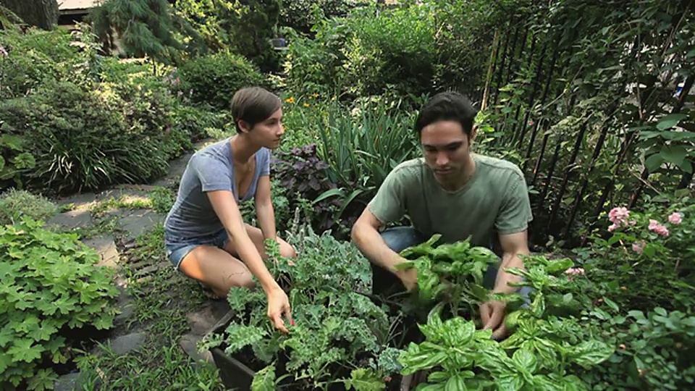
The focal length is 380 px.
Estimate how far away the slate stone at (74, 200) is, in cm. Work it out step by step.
Edge pixels: (56, 202), (97, 194)
Real span ~ 39.5 cm
Span in the image = sqrt((97 - 56)**2 + (202 - 194)**2) = 42 px
Distance = focal length * real span / span in the image = 380 * 39.5 / 42 = 357.4 cm
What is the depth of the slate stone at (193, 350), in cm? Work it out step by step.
Edge pixels: (178, 339), (214, 364)
Real span ~ 21.3 cm
Span in the image = sqrt((214 - 178)**2 + (364 - 339)**2) = 44 px
Distance = focal length * real span / span in the image = 380 * 21.3 / 44 = 184.0 cm
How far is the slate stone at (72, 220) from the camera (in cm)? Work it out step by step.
Edge pixels: (47, 221), (91, 217)
Real span ~ 38.1 cm
Span in the image = sqrt((91 - 47)**2 + (221 - 217)**2) = 44 px
Distance = focal length * real span / span in the image = 380 * 38.1 / 44 = 329.0 cm
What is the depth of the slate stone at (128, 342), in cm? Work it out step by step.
Edge pixels: (110, 348), (145, 339)
Real span ~ 18.9 cm
Span in the image = sqrt((145 - 110)**2 + (348 - 339)**2) = 36 px
Distance = focal length * real span / span in the image = 380 * 18.9 / 36 = 199.5 cm
